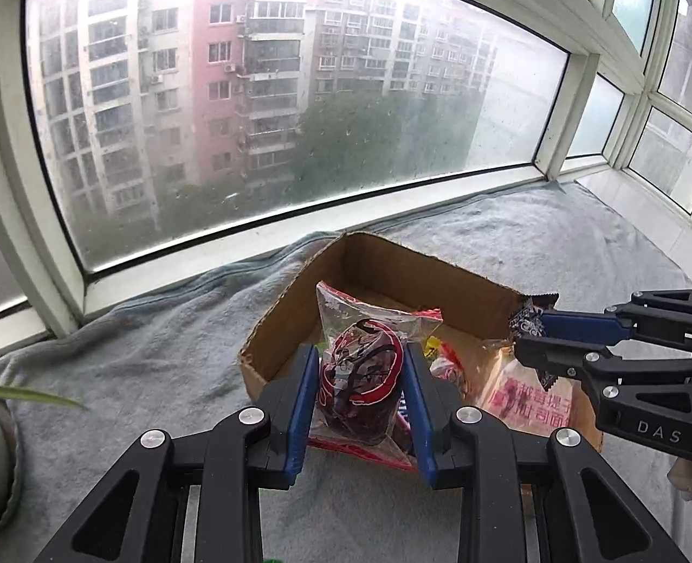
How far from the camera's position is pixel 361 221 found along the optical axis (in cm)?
40.4

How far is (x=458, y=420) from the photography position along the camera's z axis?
0.246 feet

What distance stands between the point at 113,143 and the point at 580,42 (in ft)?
2.35

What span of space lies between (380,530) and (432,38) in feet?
1.58

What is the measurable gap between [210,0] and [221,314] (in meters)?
0.27

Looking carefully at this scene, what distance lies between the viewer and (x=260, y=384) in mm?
188

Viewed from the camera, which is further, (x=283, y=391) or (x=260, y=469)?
(x=283, y=391)

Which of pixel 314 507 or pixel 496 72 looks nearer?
pixel 314 507

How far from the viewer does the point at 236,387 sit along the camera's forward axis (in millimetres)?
245

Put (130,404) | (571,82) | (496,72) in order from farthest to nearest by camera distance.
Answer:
(571,82) > (496,72) > (130,404)

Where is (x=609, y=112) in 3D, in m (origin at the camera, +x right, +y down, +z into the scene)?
(0.912, -0.577, 0.770)

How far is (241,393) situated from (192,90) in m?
0.25

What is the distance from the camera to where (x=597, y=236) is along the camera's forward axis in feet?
1.62

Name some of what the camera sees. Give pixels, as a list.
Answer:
- clear red-trimmed snack bag [361, 373]

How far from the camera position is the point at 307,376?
99 millimetres

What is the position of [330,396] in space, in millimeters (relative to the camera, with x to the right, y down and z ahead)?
(-5, 37, 104)

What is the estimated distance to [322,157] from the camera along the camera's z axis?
35.5cm

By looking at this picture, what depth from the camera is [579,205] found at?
1.907ft
